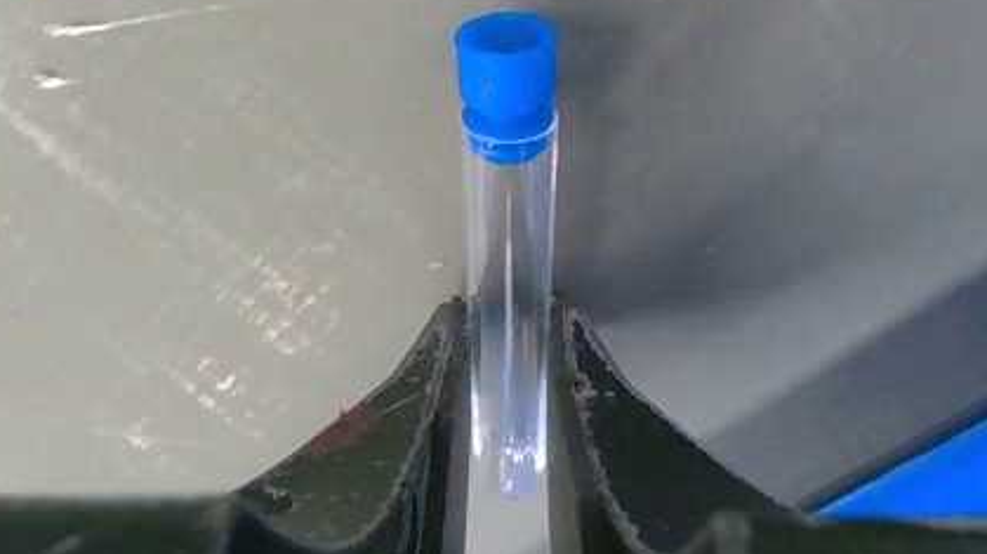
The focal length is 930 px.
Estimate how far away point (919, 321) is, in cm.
15.0
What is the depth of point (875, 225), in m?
0.14
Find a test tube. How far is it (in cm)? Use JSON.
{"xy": [507, 50], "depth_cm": 11.1}
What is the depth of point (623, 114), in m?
0.13
